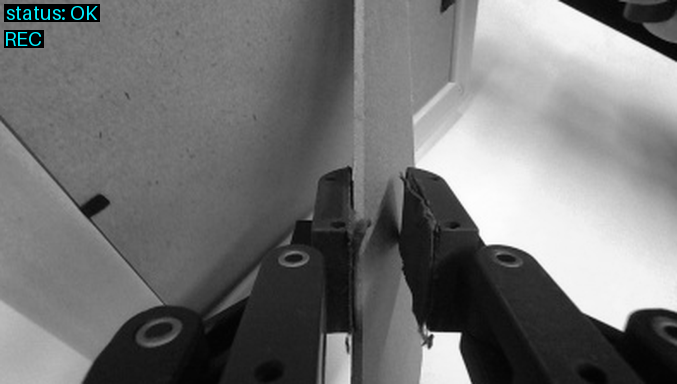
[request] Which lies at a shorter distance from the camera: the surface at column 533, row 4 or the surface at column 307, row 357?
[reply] The surface at column 307, row 357.
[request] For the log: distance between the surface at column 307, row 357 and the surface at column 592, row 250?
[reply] 24.4 cm.
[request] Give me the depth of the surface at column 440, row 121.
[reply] 26.3 cm.
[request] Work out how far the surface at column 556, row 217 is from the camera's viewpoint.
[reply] 23.9 cm.
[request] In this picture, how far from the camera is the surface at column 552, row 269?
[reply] 21.7 cm.
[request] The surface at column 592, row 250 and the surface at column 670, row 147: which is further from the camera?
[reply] The surface at column 670, row 147.
